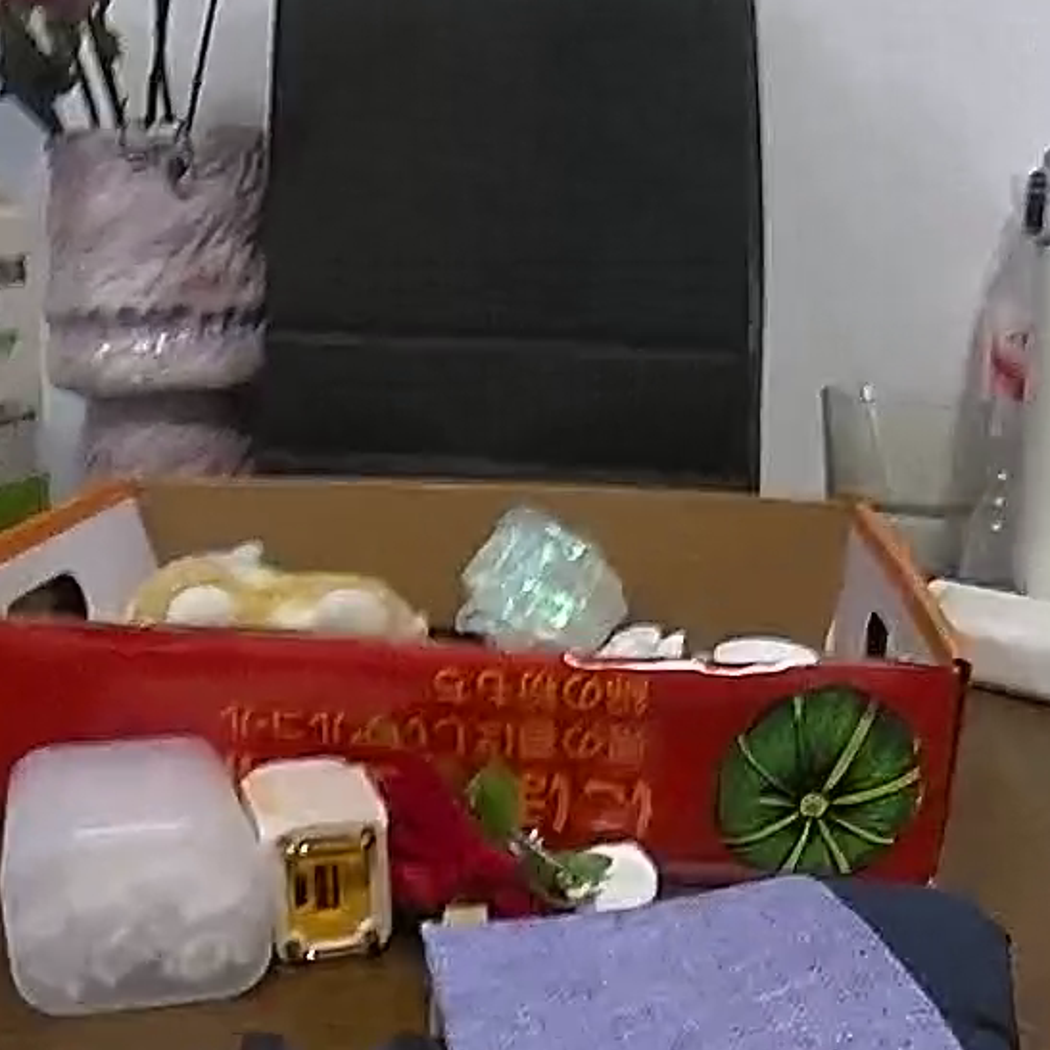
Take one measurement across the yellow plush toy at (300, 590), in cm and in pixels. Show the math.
Actual size ≈ 9.4 cm
Edges: (146, 580), (401, 598)
Size in the image = sqrt((401 - 146)^2 + (598 - 580)^2) = 256 px
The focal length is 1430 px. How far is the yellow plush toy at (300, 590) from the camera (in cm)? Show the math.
Distance from the camera = focal length * actual size / size in the image = 1430 * 9.4 / 256 = 52.5 cm
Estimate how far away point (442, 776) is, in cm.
36.6
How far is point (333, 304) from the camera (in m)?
0.712
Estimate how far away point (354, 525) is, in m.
0.620
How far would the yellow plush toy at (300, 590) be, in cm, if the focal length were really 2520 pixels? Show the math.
Distance from the camera = focal length * actual size / size in the image = 2520 * 9.4 / 256 = 92.5 cm
